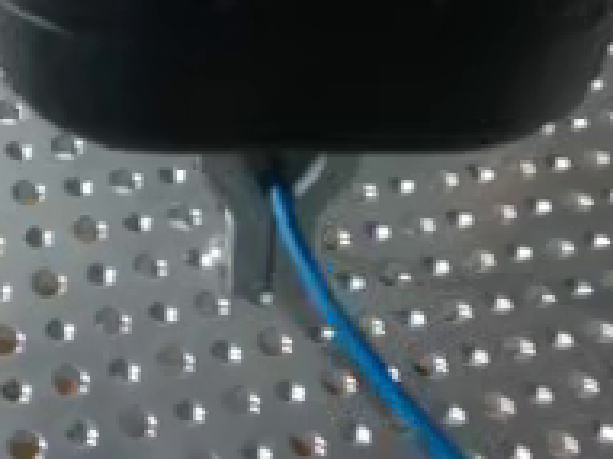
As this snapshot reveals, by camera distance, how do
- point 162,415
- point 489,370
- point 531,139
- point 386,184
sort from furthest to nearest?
point 531,139
point 386,184
point 489,370
point 162,415

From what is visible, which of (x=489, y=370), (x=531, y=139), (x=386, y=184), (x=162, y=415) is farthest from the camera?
(x=531, y=139)

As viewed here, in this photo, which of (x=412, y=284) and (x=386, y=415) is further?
(x=412, y=284)

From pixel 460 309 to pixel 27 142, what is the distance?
5.33 inches

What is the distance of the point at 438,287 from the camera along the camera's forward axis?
11.46 inches

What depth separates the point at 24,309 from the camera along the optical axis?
0.251 m

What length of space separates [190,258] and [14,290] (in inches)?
1.99

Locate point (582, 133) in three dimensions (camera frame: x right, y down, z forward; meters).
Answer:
(0.091, -0.032, 0.336)

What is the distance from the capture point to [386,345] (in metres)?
0.277

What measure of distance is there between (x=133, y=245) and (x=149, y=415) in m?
0.049

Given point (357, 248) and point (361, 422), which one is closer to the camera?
point (361, 422)

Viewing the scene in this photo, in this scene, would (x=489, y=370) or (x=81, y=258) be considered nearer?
(x=81, y=258)

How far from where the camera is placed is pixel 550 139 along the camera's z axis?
331 millimetres

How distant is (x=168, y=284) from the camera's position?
0.874ft

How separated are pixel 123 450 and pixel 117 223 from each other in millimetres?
65

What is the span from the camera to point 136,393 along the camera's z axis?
0.249m

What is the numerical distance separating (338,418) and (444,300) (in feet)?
0.170

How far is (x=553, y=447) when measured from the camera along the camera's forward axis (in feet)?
0.923

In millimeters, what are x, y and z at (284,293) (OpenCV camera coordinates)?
(-6, 18, 275)

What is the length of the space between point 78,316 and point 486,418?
0.115 meters

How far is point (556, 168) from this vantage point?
329 millimetres

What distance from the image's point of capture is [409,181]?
0.307 meters

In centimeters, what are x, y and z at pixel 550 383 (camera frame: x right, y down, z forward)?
(6.8, 4.4, 28.6)
